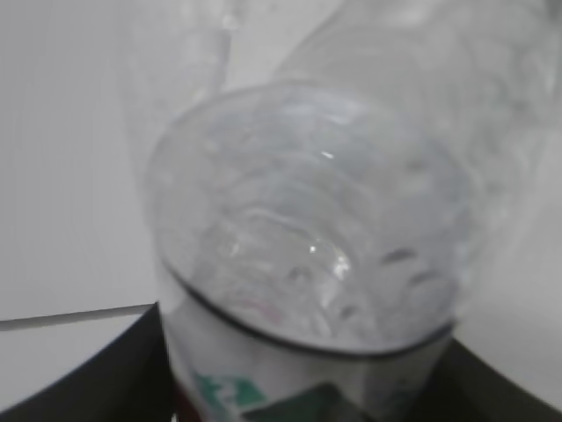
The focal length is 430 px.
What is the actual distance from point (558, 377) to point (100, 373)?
0.196m

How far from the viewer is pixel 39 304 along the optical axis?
317 millimetres

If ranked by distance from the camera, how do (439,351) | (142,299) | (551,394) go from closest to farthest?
1. (439,351)
2. (551,394)
3. (142,299)

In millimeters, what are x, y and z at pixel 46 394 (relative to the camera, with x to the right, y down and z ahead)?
(-38, 30, 72)

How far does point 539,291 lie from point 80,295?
1.000 feet

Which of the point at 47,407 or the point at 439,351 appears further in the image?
the point at 439,351

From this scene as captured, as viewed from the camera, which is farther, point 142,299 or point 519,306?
point 142,299

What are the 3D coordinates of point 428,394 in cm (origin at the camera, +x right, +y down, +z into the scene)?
(2.9, 3.6, 8.8)

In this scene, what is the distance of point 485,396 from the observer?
74 millimetres

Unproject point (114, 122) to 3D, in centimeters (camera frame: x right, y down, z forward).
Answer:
(-12.8, -6.8, 33.2)

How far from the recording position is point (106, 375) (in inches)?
3.08

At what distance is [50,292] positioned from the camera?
32.1 cm

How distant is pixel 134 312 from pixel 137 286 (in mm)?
22

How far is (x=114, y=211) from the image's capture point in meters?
0.344

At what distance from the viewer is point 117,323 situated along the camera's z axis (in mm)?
362

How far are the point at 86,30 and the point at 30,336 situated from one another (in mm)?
223

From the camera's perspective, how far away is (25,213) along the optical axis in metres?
0.302

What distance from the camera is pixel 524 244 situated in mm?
206

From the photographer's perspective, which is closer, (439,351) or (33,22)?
(439,351)

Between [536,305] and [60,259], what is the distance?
0.304m

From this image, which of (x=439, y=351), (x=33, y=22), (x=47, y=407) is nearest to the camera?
(x=47, y=407)

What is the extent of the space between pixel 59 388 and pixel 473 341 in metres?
0.202

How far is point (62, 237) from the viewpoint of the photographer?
321 millimetres
